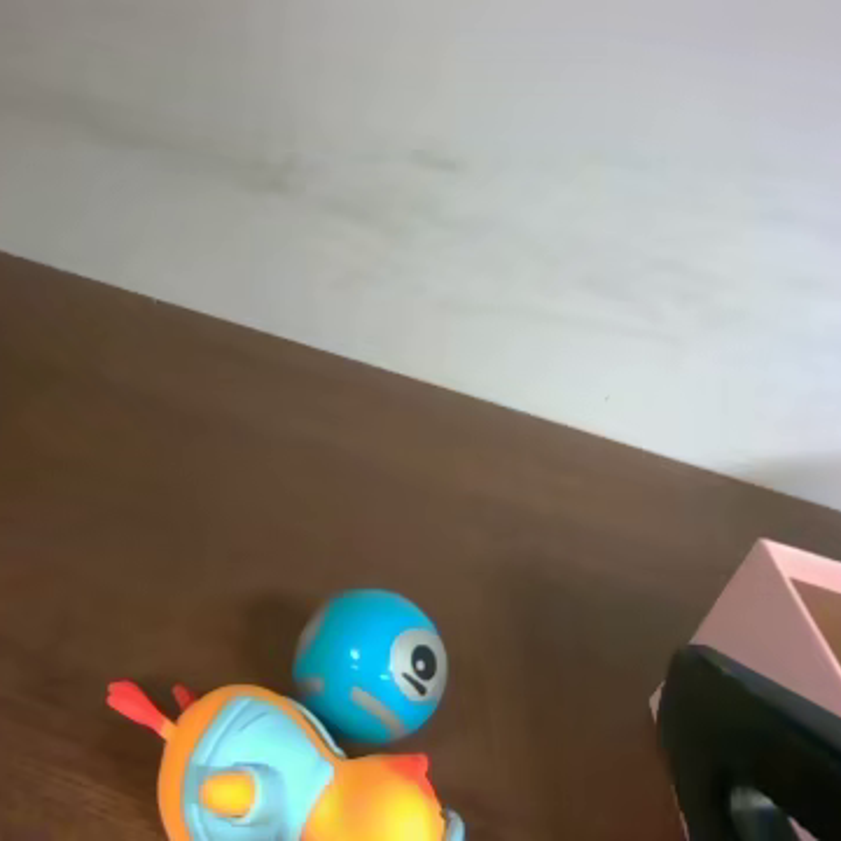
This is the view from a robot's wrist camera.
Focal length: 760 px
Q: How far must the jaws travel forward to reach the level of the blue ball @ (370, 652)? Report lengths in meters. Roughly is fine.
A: 0.14 m.
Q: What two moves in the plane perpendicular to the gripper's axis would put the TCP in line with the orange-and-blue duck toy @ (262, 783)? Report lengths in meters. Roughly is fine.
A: 0.01 m to the left, 0.12 m down.
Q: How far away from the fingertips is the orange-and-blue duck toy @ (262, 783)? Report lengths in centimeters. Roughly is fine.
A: 14 cm.
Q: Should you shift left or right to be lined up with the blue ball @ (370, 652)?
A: Right.
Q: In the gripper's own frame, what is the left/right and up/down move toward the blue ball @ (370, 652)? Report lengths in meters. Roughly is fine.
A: 0.02 m to the right, 0.12 m down.
